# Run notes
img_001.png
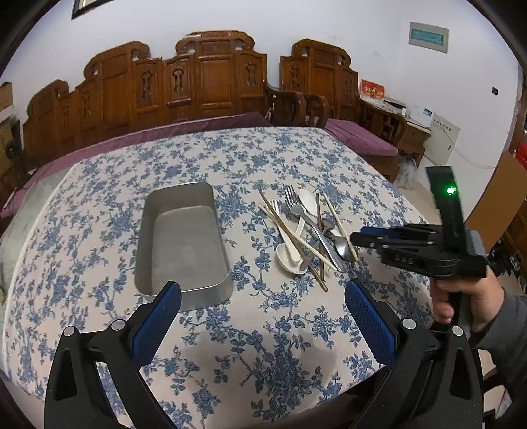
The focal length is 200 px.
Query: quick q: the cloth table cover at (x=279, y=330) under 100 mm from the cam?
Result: nope
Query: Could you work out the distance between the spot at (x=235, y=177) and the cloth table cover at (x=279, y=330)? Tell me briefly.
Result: Around 346 mm, point to point.
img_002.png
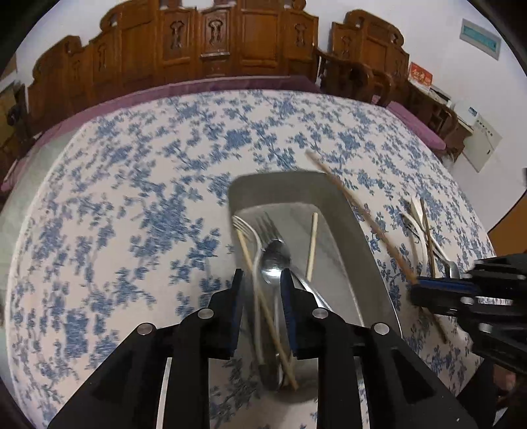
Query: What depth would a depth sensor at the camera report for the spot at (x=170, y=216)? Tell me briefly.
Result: Its depth is about 233 mm.
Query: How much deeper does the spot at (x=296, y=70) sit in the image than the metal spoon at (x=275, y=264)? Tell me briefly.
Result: About 738 mm further away.
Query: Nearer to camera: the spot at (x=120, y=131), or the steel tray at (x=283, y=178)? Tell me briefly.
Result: It looks like the steel tray at (x=283, y=178) is nearer.
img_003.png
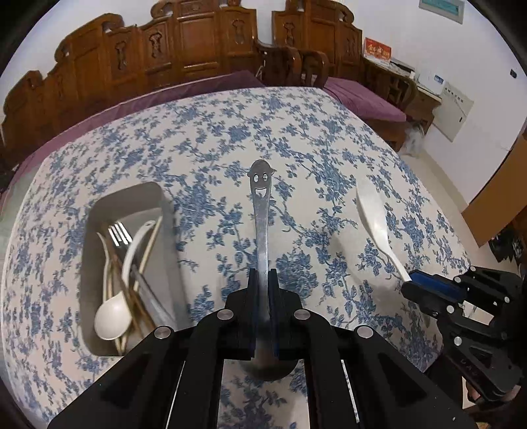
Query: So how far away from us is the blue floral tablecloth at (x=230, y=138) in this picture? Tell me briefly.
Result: Somewhere near 378 mm.
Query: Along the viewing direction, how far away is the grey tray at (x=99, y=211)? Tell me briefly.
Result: Somewhere near 221 mm.
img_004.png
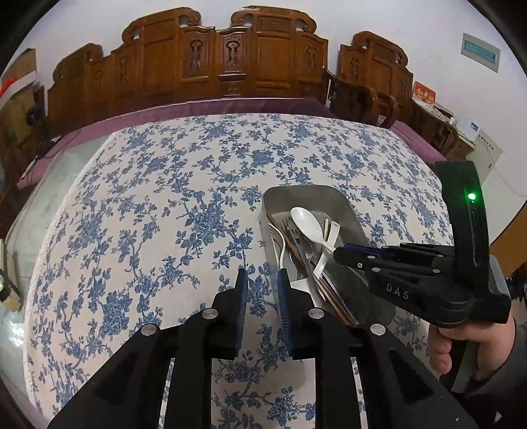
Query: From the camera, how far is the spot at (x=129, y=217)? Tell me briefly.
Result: It's 289 mm away.
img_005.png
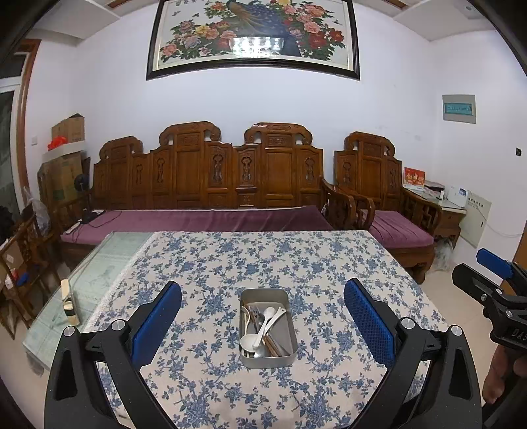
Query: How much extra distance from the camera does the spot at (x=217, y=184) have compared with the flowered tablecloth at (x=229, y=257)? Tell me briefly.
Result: Around 760 mm deeper.
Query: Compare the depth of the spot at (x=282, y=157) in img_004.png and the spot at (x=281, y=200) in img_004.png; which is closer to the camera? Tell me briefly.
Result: The spot at (x=281, y=200) in img_004.png is nearer.
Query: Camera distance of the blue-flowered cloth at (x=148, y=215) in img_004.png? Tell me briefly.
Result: The blue-flowered cloth at (x=148, y=215) in img_004.png sits about 296 mm away.
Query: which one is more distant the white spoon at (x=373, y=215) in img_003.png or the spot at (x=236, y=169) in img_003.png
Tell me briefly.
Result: The spot at (x=236, y=169) in img_003.png lies farther out.
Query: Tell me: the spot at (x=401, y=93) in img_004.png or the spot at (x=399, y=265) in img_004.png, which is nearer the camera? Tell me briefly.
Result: It looks like the spot at (x=399, y=265) in img_004.png is nearer.
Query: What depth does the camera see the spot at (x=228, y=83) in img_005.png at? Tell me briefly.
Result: 1288 mm from the camera.
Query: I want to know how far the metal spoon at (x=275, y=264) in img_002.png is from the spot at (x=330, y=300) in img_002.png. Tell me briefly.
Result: ~69 mm
